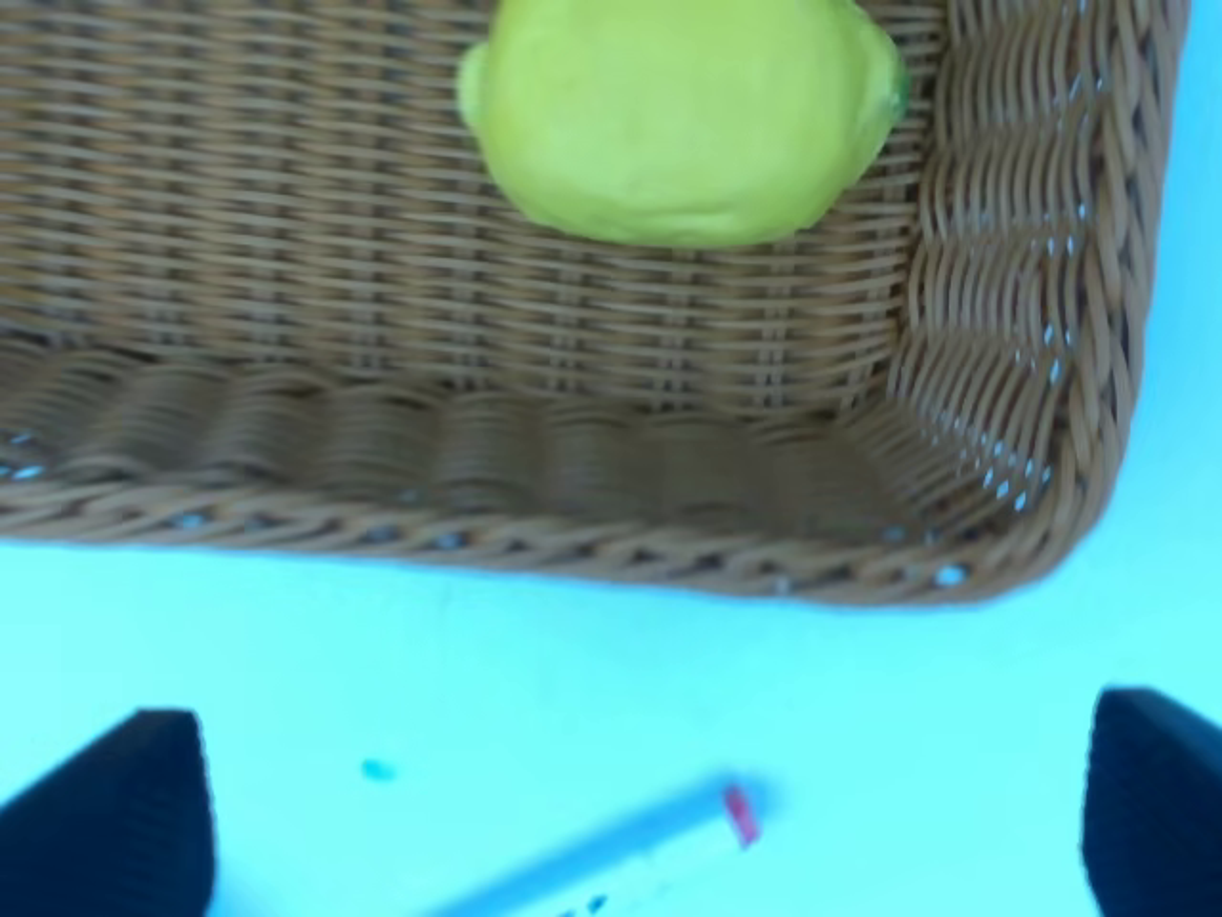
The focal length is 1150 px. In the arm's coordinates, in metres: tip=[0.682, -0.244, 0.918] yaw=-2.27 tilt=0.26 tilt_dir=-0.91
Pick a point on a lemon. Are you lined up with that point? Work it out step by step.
Lemon: at (634, 123)
Where the gripper would land: (603, 560)
Error right in the picture ≈ 0.007 m
Error up in the picture ≈ 0.083 m
Picture right, in the arm's axes = (cos(yaw), sin(yaw)) = (cos(-2.27), sin(-2.27)) = (-0.644, -0.765)
Picture up, in the arm's axes = (-sin(yaw), cos(yaw)) = (0.765, -0.644)
Move = error right * picture right + error up * picture up = 0.007 * (-0.644, -0.765) + 0.083 * (0.765, -0.644) = (0.059, -0.059) m
New position = tip + move = (0.682, -0.244) + (0.059, -0.059) = (0.741, -0.303) m
Distance to move = sqrt(0.059^2 + (-0.059)^2) = 0.083 m
Lined up (within 0.02 m)? 0.083 >= 0.02, so no
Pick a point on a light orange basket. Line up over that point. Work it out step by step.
Light orange basket: at (287, 333)
Where the gripper would land: (603, 560)
Error right in the picture ≈ -0.074 m
Error up in the picture ≈ 0.042 m
Picture right, in the arm's axes = (cos(yaw), sin(yaw)) = (cos(-2.27), sin(-2.27)) = (-0.644, -0.765)
Picture up, in the arm's axes = (-sin(yaw), cos(yaw)) = (0.765, -0.644)
Move = error right * picture right + error up * picture up = -0.074 * (-0.644, -0.765) + 0.042 * (0.765, -0.644) = (0.080, 0.030) m
New position = tip + move = (0.682, -0.244) + (0.080, 0.030) = (0.762, -0.214) m
Distance to move = sqrt(0.080^2 + 0.030^2) = 0.085 m
Already lined up (within 0.02 m)? 0.085 >= 0.02, so no
